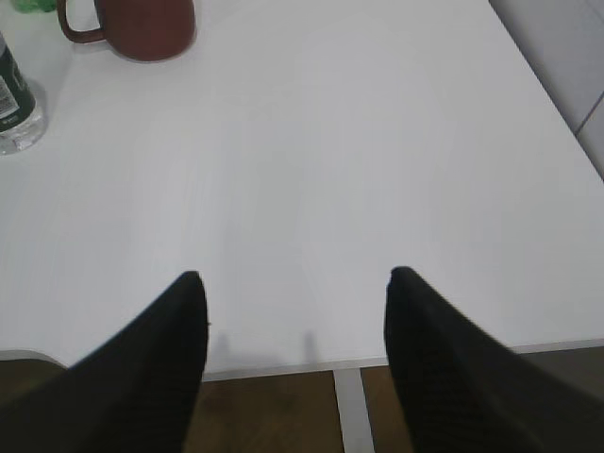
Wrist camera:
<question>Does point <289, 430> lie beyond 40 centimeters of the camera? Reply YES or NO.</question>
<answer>NO</answer>
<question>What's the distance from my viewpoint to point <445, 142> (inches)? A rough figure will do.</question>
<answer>The camera is 15 inches from point <445, 142>.</answer>
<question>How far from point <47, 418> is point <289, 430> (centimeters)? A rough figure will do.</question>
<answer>Just about 21 centimeters.</answer>
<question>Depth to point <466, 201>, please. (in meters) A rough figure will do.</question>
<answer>0.34 meters or so.</answer>
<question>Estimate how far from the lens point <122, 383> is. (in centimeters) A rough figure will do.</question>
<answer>7 centimeters from the camera.</answer>
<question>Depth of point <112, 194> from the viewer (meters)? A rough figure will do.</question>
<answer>It's 0.34 meters away.</answer>
